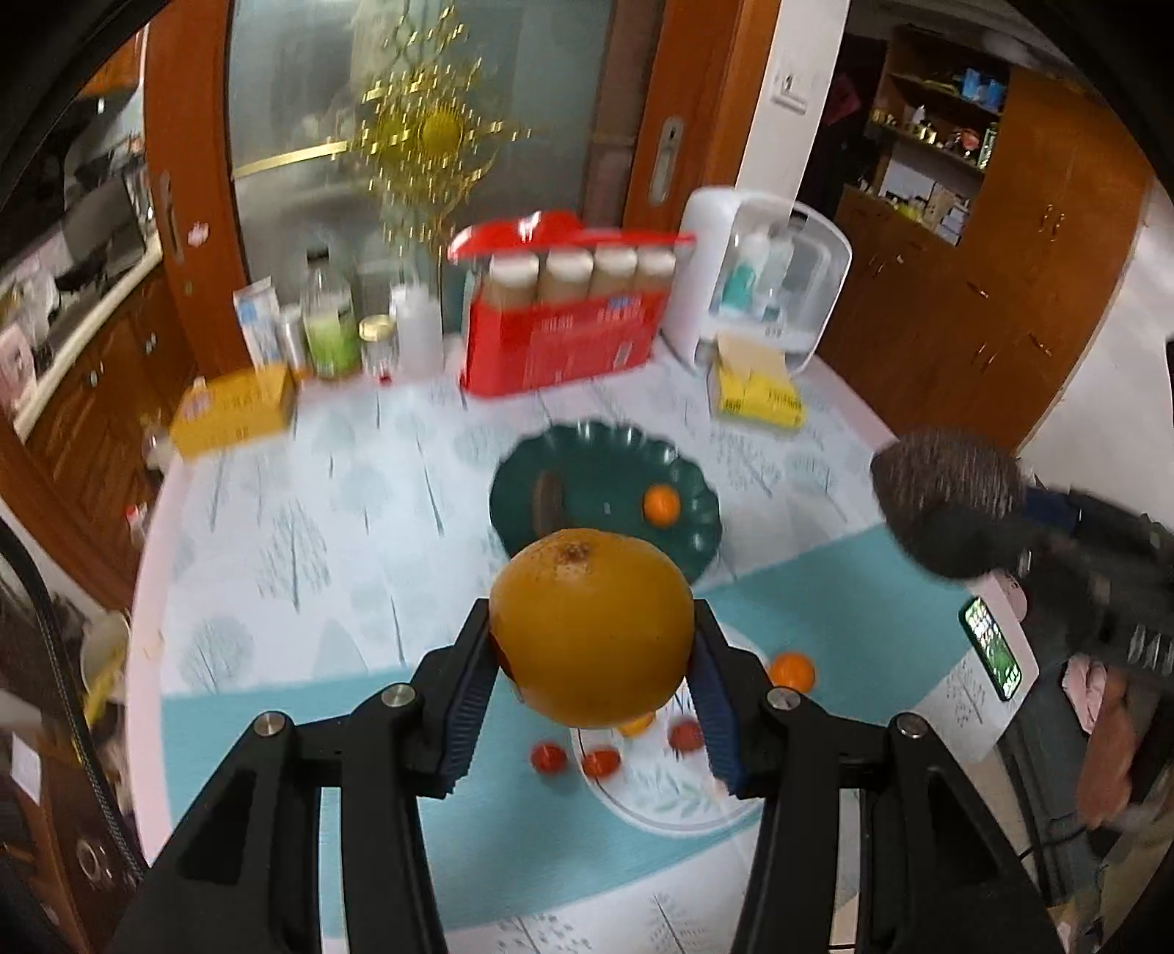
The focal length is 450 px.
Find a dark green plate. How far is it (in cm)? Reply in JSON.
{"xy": [605, 465], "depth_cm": 51.3}
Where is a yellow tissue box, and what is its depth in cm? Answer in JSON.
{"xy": [242, 405], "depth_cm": 44.9}
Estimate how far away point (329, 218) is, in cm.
47.1
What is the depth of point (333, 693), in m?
0.31
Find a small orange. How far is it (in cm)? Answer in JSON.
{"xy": [662, 501], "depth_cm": 45.4}
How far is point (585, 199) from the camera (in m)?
0.61
